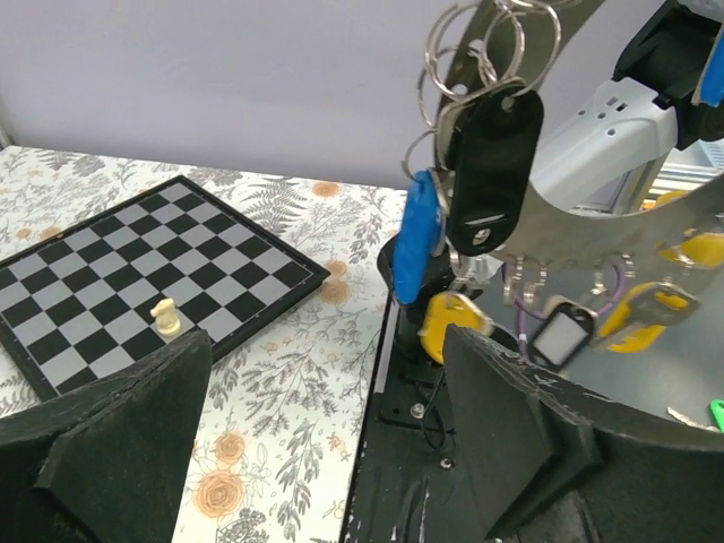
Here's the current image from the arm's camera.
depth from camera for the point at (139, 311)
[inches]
20.7 in

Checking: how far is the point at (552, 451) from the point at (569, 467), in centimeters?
0.5 cm

